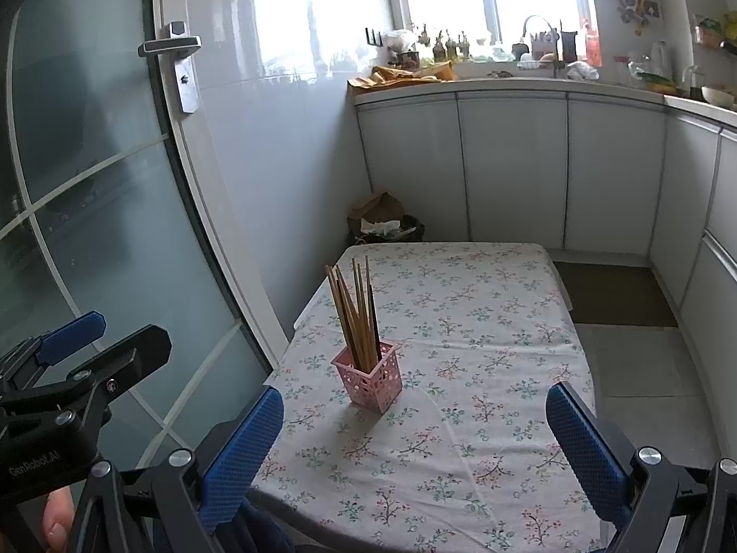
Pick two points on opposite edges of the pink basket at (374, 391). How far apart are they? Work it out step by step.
True size ≈ 9.3 cm
Edge pixels: (343, 384), (400, 374)
Size in pixels = √((400 - 343)² + (384 - 374)²) = 58 px
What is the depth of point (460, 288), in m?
0.764
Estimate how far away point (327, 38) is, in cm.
85.7
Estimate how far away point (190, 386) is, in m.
0.436
